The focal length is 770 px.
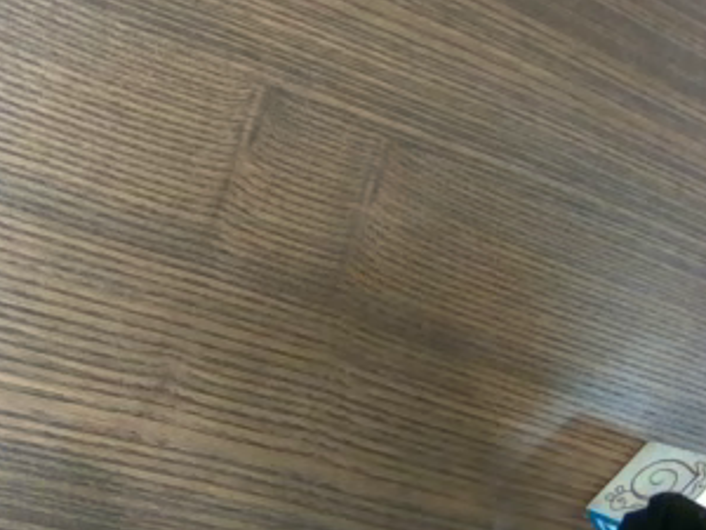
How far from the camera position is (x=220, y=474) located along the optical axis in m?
0.184

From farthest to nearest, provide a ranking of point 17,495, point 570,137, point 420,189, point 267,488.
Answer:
1. point 570,137
2. point 420,189
3. point 267,488
4. point 17,495

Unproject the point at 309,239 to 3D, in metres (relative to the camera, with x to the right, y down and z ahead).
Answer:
(-0.012, -0.007, 0.196)

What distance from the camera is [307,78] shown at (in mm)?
197

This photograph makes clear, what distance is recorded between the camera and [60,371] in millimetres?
169

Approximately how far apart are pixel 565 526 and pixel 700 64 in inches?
5.86

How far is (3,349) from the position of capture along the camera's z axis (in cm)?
16.4

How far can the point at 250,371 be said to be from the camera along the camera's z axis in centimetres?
18.8

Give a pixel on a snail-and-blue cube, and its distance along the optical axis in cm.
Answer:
(660,472), 22.5 cm

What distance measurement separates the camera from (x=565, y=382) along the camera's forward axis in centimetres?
22.7

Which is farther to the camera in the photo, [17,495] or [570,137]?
[570,137]

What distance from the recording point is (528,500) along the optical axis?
0.221 m

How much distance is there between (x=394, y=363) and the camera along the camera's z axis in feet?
0.672

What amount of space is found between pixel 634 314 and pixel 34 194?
0.174 meters

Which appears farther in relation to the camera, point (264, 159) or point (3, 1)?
point (264, 159)

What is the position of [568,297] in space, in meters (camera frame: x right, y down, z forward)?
(0.061, 0.010, 0.229)

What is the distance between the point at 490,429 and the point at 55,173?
0.438ft

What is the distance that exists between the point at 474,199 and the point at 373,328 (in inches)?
1.85
